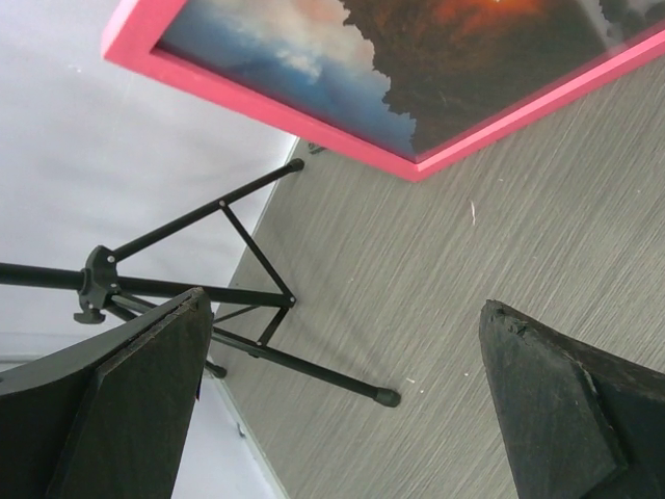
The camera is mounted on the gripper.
**What's the range from the camera to the surface at (97, 437)?**
Around 8.4 centimeters.

**Determine the distance from the surface at (215, 153) to the surface at (143, 340).**
My estimate is 59.2 centimeters.

**From the camera's point of view, is the surface at (503, 351) or the surface at (215, 153) farther away?**
Looks like the surface at (215, 153).

**nearer the camera? the surface at (143, 340) or the surface at (148, 195)**
The closer one is the surface at (143, 340).

